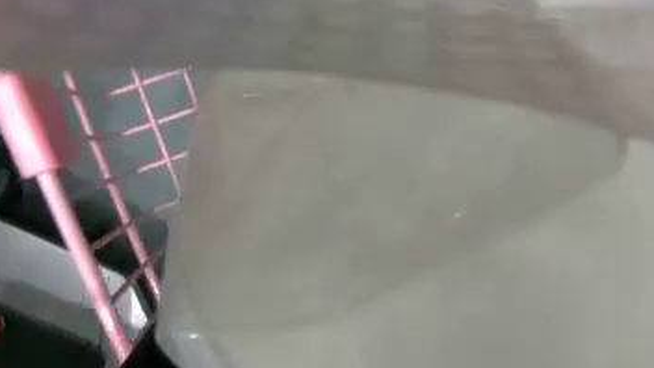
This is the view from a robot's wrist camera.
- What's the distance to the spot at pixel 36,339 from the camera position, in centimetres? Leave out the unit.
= 75.6
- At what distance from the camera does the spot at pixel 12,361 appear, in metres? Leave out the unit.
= 0.760
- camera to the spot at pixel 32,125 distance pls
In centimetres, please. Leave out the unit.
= 24.1
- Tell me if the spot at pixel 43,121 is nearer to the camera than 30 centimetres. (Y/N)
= Y
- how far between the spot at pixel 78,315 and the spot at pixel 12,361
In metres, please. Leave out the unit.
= 0.097
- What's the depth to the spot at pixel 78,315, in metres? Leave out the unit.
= 0.753
